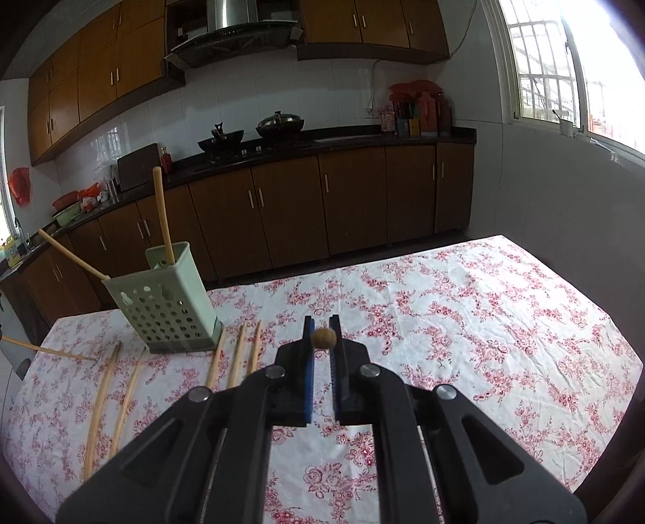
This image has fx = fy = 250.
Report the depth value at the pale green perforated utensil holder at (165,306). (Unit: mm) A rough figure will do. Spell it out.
Two hundred sixty-two millimetres
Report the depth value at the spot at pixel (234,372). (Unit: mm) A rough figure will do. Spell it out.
Two hundred seventy-two millimetres
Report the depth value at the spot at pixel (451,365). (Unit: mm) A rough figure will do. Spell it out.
Two hundred forty-seven millimetres
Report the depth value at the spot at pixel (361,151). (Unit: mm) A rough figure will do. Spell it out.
One thousand three hundred twenty-nine millimetres
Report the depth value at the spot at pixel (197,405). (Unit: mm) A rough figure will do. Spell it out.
Sixty millimetres
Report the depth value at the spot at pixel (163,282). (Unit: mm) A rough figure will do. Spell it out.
Two hundred forty-three millimetres
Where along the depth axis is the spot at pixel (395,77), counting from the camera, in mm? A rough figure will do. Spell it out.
One thousand five hundred seventy-nine millimetres
